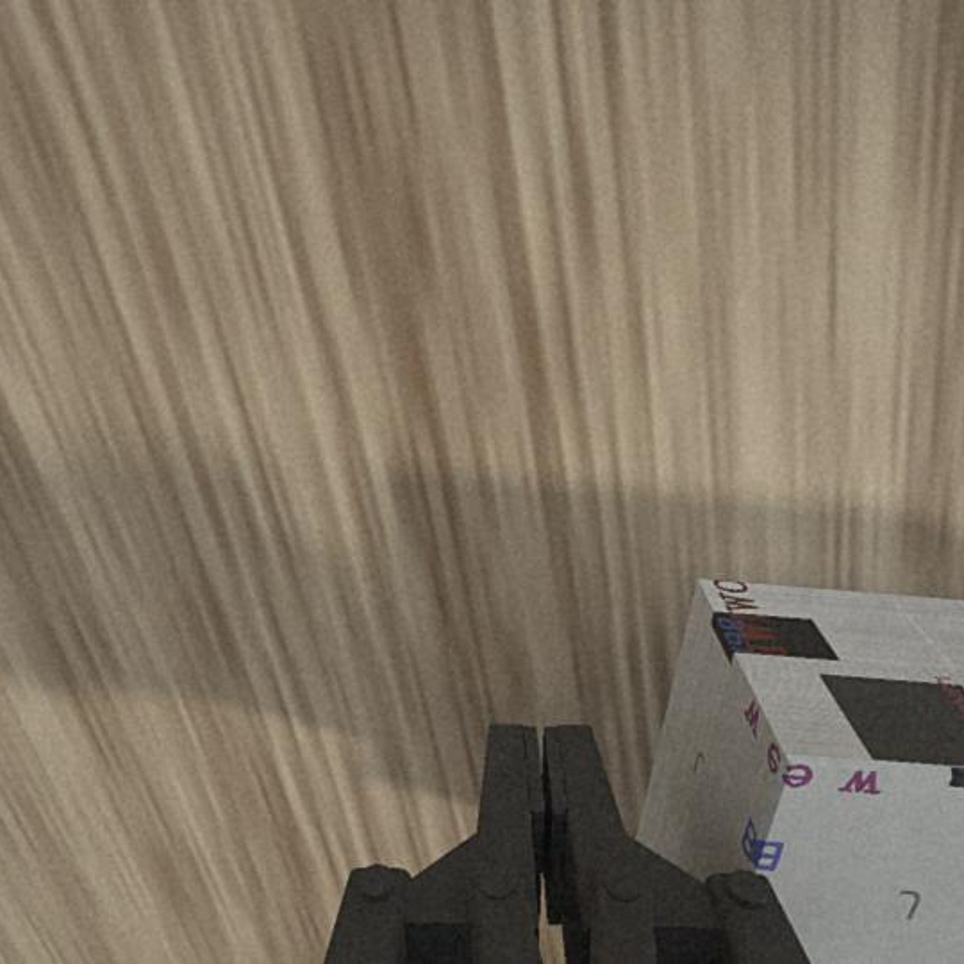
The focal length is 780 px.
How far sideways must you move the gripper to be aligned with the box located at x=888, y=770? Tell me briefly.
Probably 38 mm to the right.
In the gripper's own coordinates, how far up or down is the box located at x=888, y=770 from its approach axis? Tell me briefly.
Nudge it 30 mm up.
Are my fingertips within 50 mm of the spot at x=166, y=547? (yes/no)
no
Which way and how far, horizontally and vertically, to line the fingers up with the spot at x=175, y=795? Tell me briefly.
Correction is 69 mm to the left and 20 mm down.
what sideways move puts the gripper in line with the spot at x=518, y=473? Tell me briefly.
Estimate: 4 mm to the left.
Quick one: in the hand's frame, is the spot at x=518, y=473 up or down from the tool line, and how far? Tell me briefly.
Go 50 mm up.
